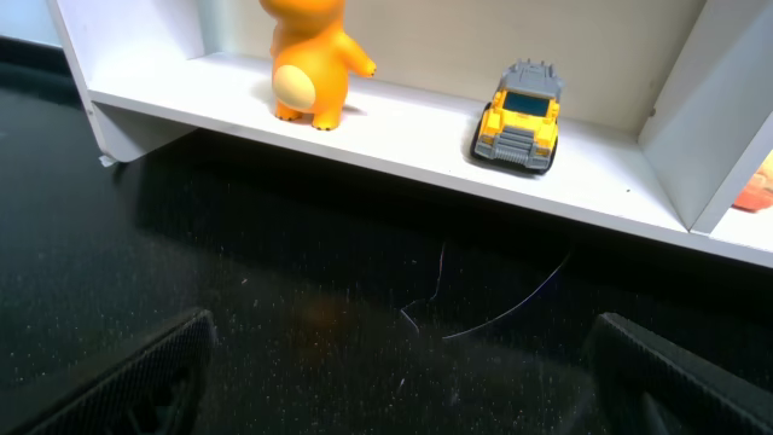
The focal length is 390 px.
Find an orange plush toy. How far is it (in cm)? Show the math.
Position in the image: (315, 52)
Endpoints: (273, 68), (366, 55)
Span in pixels = √((366 - 273)² + (68 - 55)²) = 94 px
Physical span ≈ 7.8 cm
Distance from the camera = focal length · physical span / span in pixels = 390 · 7.8 / 94 = 32.4 cm
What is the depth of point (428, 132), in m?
0.363
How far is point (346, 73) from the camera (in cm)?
32.9
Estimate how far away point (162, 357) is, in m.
0.079
